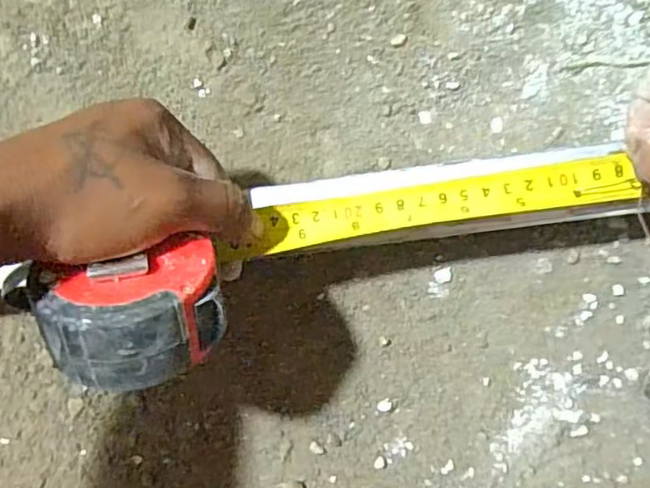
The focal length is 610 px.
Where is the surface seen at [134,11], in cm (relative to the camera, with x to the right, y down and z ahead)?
(-10.5, -12.7, 33.0)

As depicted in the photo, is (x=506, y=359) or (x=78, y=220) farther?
(x=506, y=359)

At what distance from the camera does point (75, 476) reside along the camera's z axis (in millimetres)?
363

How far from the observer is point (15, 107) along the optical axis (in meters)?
0.340

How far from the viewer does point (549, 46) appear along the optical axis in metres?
0.324

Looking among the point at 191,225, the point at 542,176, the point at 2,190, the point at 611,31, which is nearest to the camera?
the point at 2,190

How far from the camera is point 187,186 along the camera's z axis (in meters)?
0.233

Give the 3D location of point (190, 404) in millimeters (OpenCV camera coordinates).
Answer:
(-80, 94, 352)

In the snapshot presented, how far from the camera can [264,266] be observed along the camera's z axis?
0.336 m

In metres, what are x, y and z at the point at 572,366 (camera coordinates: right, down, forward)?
(0.134, 0.067, 0.340)

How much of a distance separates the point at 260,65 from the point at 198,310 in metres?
0.160

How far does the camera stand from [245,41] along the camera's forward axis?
328mm

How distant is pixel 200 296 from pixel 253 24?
0.171m

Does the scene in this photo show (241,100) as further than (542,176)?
Yes

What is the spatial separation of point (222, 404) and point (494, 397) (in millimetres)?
154

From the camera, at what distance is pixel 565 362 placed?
34.0cm

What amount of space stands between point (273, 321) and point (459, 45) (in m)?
0.177

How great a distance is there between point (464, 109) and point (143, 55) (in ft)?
0.581

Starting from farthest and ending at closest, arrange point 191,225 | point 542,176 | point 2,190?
point 542,176 → point 191,225 → point 2,190

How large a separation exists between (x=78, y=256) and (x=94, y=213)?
0.017 metres

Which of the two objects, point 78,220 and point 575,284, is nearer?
point 78,220

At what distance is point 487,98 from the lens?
1.075ft

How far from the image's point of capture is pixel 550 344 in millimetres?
339
